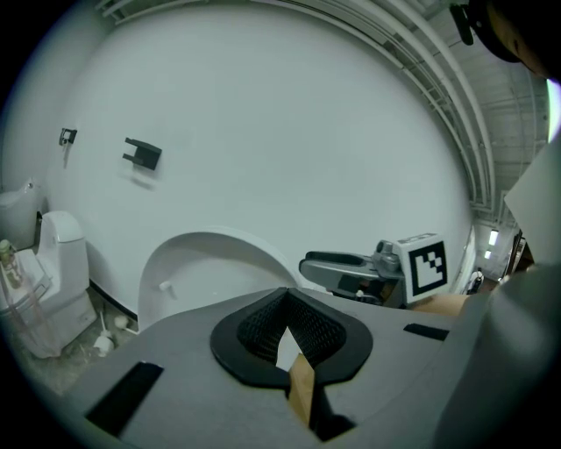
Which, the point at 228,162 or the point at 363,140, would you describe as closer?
the point at 228,162

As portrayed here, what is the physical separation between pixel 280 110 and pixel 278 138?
0.14m

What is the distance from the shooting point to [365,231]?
64.1 cm

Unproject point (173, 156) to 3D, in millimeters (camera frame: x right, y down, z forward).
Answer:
(-468, -286, 431)

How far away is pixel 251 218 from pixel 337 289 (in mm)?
448

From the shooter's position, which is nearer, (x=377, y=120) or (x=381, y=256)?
(x=381, y=256)

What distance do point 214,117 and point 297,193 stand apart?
19.22 inches

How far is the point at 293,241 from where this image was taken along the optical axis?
1.909ft

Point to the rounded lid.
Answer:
(206, 262)

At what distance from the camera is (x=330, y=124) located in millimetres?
515

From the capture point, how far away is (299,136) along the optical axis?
505 mm

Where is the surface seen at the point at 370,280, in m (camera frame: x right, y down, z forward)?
(0.101, 0.066, 0.132)

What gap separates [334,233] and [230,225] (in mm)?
473

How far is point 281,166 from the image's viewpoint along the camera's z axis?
1.697 feet

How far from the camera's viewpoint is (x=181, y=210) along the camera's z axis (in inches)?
18.76

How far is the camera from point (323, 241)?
23.92 inches

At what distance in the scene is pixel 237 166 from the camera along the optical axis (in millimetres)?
489

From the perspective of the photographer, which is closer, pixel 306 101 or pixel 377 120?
pixel 306 101
